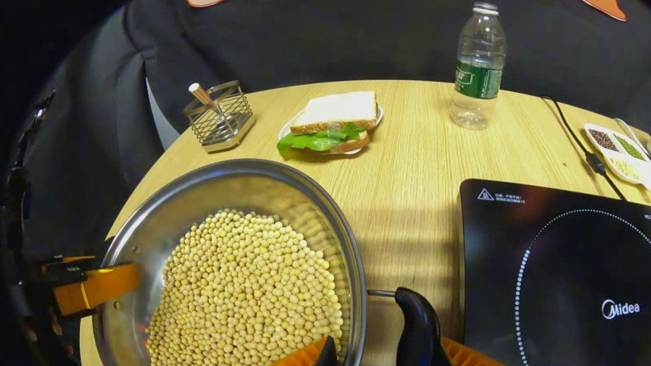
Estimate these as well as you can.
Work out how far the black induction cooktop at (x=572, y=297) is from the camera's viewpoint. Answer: roughly 9.3 cm
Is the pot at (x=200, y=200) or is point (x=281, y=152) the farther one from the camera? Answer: point (x=281, y=152)
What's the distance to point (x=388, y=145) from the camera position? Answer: roughly 30.5 cm
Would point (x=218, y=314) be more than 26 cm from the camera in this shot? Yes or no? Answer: no
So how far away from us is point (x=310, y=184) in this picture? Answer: roughly 17.1 cm
